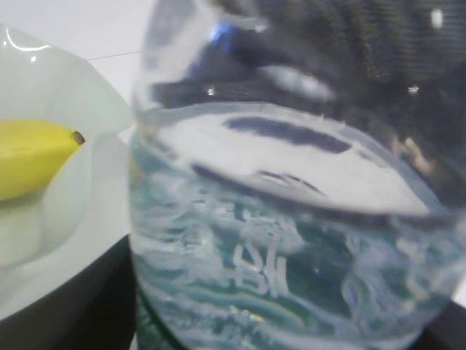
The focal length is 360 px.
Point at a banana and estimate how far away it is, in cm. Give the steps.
Location: (36, 146)
Endpoints: (42, 119), (42, 187)
Apparent size = 187 - 119 = 68 px
Physical size ≈ 3.1 cm
Distance from the camera = focal length * physical size / apparent size = 360 * 3.1 / 68 = 16.4 cm
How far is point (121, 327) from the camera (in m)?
0.097
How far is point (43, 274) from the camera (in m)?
0.152
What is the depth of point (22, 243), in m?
0.161
